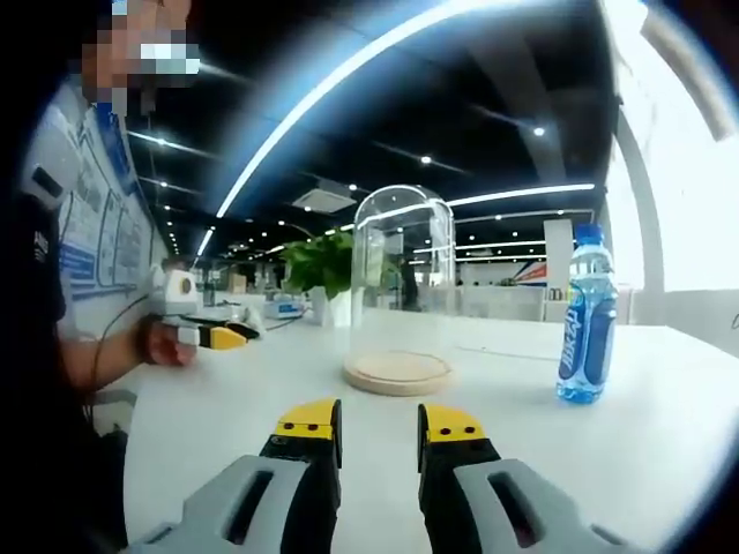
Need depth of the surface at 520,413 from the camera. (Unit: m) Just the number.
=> 0.20
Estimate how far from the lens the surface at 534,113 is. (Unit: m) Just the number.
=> 1.86
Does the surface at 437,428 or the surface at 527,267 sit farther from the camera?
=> surface at 527,267
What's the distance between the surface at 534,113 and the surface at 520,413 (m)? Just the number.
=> 3.15
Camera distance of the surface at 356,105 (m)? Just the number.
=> 2.22
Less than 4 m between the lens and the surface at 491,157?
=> yes
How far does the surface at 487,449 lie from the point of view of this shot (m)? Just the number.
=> 0.06
